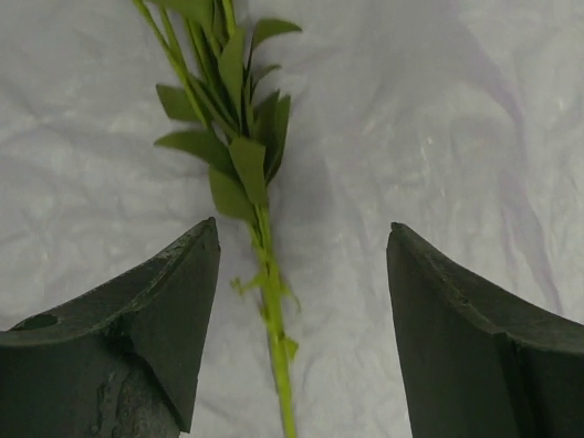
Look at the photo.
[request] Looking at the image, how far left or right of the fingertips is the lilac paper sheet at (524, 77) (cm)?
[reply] 9 right
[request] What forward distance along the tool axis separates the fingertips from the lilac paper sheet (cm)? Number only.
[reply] 8
